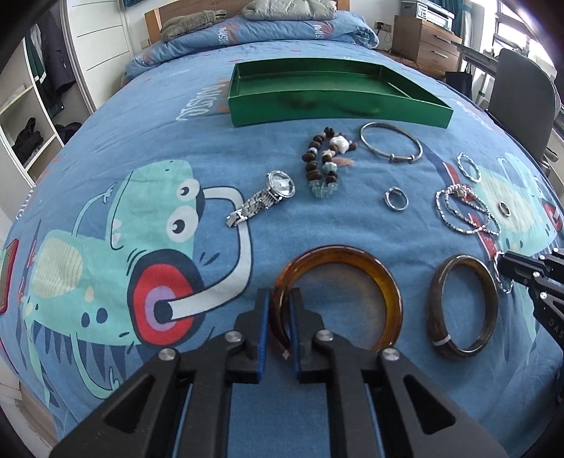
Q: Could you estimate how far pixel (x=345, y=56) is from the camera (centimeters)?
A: 51.1 cm.
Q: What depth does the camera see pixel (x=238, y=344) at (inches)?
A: 2.9 in.
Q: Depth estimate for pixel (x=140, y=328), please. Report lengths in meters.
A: 0.112 m.
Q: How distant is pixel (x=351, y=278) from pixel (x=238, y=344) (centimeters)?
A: 7.9 cm.
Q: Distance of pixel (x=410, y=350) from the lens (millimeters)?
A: 96 mm.
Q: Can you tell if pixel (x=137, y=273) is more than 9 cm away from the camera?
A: Yes.
